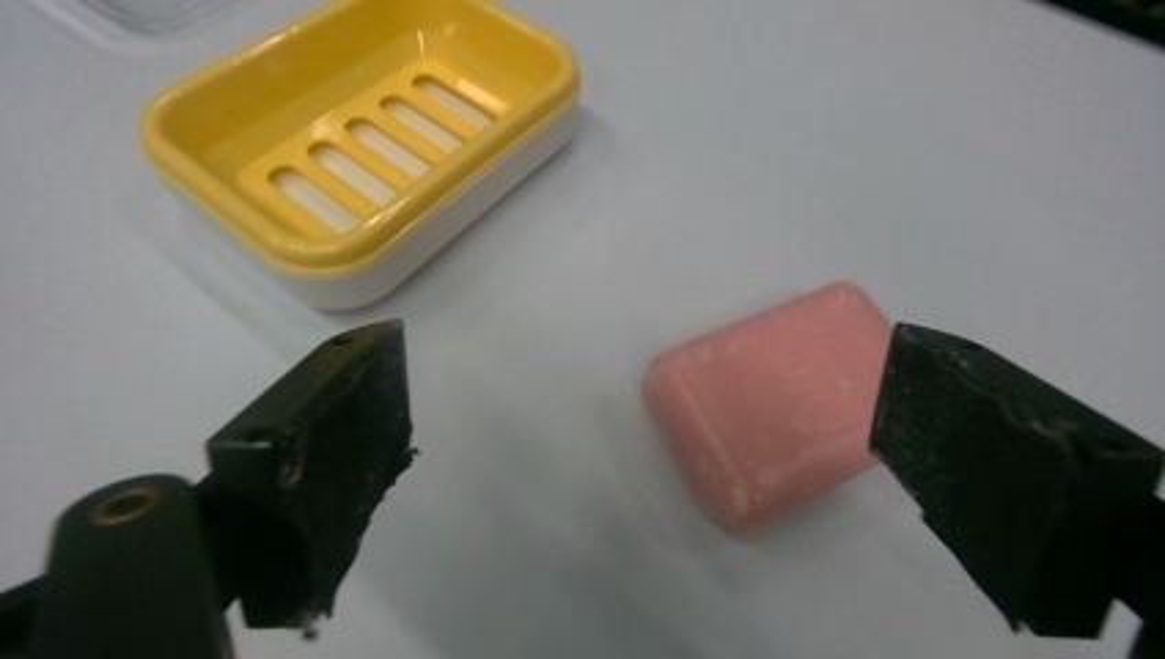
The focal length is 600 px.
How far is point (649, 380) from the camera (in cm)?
17.1
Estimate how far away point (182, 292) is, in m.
0.193
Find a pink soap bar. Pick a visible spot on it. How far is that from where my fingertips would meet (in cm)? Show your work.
Where the fingertips would meet: at (628, 363), depth ~ 11.2 cm
Pink soap bar: at (762, 391), depth ~ 16.5 cm
Ahead = object depth - fingertip depth = 16.5 - 11.2 = 5.3 cm
Right of the fingertips ~ 4.1 cm
Down from the fingertips ~ 1.1 cm
Total distance = sqrt(ahead**2 + right**2 + down**2) = sqrt(5.3**2 + 4.1**2 + 1.1**2) = 6.8 cm
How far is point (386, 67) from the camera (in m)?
0.236
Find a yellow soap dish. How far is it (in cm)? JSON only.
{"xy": [344, 141], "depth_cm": 21.8}
